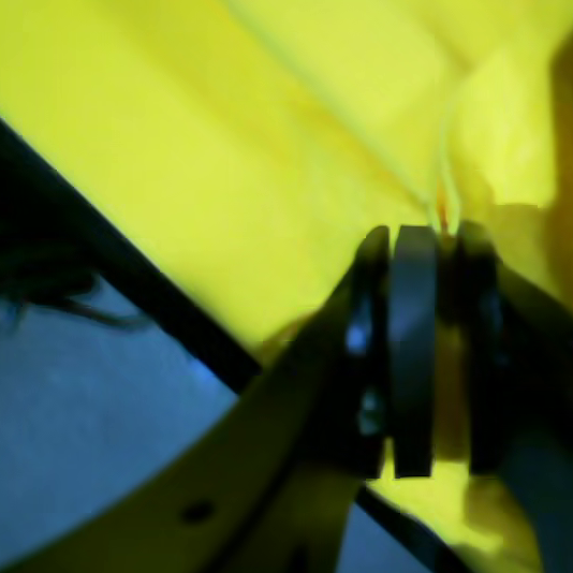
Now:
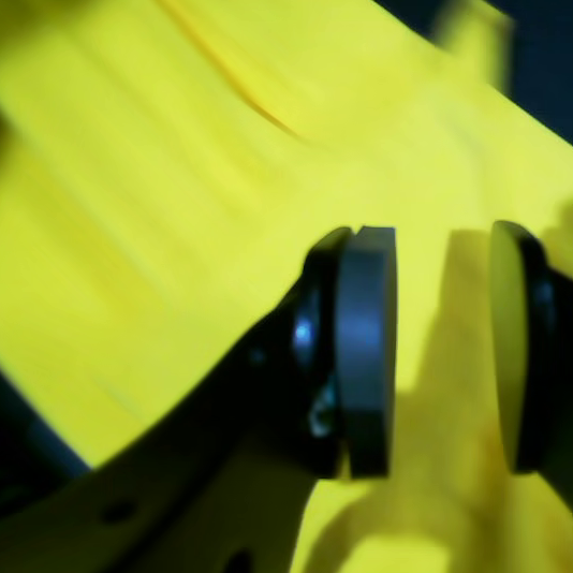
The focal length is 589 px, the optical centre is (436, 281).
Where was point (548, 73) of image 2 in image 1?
out of view
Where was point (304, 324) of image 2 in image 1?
on the gripper
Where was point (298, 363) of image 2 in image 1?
on the gripper
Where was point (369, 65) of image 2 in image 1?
out of view
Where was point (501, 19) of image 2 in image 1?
out of view
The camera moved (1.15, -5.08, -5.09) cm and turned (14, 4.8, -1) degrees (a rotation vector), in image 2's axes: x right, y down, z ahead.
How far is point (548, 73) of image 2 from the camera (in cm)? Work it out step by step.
Same point in image 1: out of view, so can't triangulate
Depth by eye ≈ 21.4 cm
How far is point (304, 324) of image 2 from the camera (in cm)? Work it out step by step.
Same point in image 1: it moves with the camera, so can't triangulate
Depth by eye ≈ 8.3 cm
